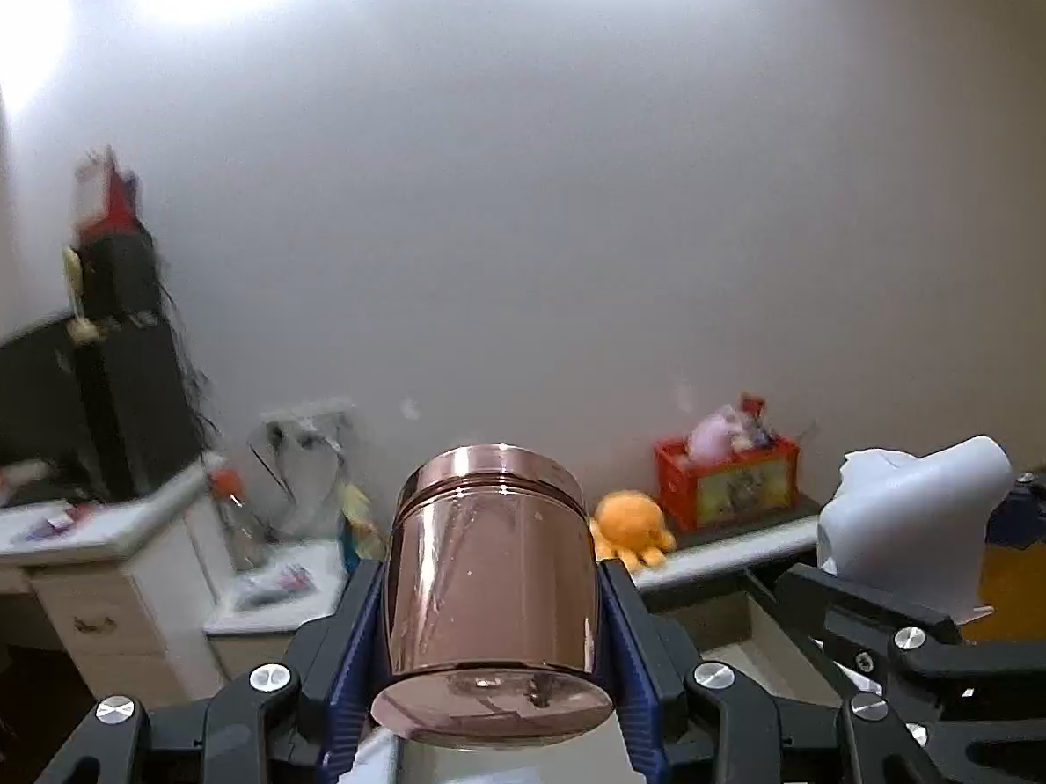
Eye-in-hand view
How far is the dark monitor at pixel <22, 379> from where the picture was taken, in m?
about 1.041 m
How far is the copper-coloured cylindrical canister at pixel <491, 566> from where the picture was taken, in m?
about 0.092 m
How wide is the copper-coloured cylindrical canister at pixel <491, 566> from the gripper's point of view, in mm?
about 39 mm
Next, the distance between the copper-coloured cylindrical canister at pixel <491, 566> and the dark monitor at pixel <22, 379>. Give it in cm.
about 156.0 cm
